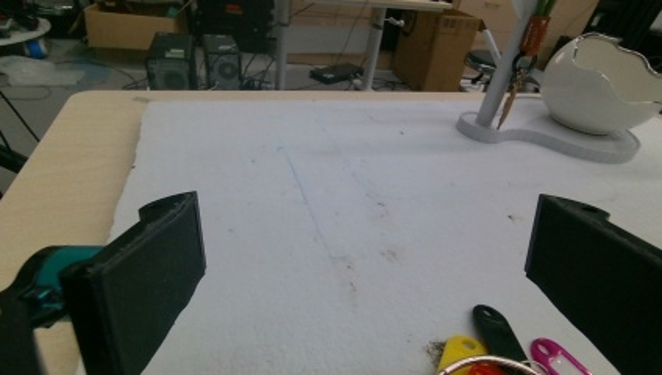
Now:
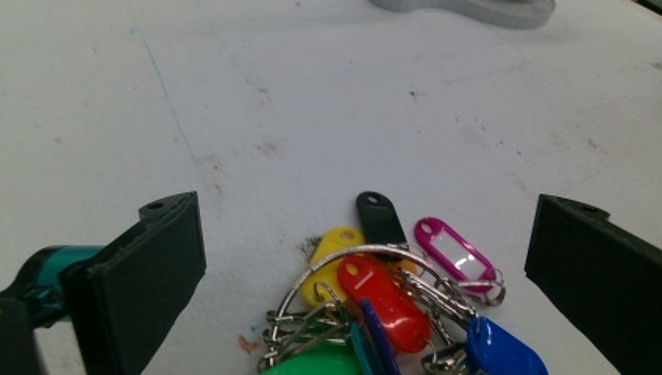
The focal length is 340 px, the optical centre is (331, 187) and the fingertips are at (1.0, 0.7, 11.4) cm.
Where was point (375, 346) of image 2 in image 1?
out of view
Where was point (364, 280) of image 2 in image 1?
out of view
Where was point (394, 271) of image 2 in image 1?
out of view
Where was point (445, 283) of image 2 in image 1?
out of view
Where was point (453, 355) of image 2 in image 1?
out of view
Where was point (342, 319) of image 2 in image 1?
out of view
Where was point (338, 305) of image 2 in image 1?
out of view
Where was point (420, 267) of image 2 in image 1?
out of view
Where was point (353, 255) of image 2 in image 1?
[479, 364]
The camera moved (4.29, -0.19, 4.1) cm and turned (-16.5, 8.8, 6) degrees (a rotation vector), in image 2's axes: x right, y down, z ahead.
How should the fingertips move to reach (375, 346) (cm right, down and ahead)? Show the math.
Same point in image 1: out of view, so can't triangulate
Estimated depth ≈ 12.6 cm
Right of the camera = (x - centre x) · depth / focal length = (375 - 331) · 12.6 / 340 = 1.6 cm
Down from the camera = (y - centre y) · depth / focal length = (346 - 187) · 12.6 / 340 = 5.9 cm
From the fingertips = (right, down, depth) - fingertips = (1.6, 5.9, 12.6) - (1.0, 0.7, 11.4) = (0.6, 5.2, 1.2) cm
Between the fingers? no
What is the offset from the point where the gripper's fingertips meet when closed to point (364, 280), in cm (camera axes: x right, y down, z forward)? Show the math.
Same point in image 1: out of view, so can't triangulate
Estimated depth ≈ 14.6 cm
Right of the camera = (x - centre x) · depth / focal length = (364 - 331) · 14.6 / 340 = 1.4 cm
Down from the camera = (y - centre y) · depth / focal length = (280 - 187) · 14.6 / 340 = 4.0 cm
From the fingertips = (right, down, depth) - fingertips = (1.4, 4.0, 14.6) - (1.0, 0.7, 11.4) = (0.4, 3.3, 3.2) cm
Between the fingers? no
